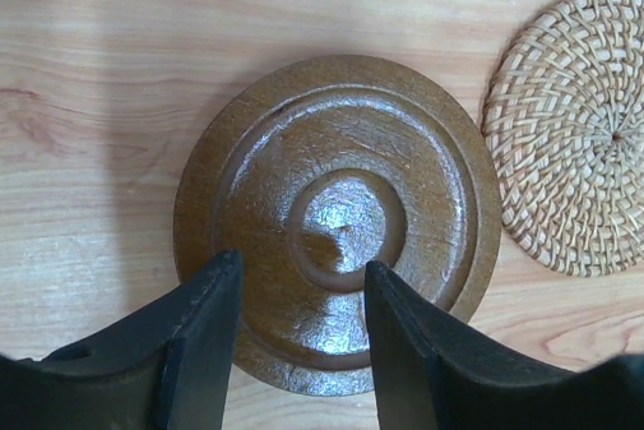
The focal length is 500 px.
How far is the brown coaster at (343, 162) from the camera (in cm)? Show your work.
Physical span: about 9.0 cm
Edge pixels: (243, 286), (471, 120)
Apparent span = sqrt((471 - 243)^2 + (286 - 120)^2) = 282 px
Depth = focal length * physical span / apparent span = 500 * 9.0 / 282 = 16.0 cm
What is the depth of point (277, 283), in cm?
15.3
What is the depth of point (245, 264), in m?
0.151
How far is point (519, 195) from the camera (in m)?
0.180
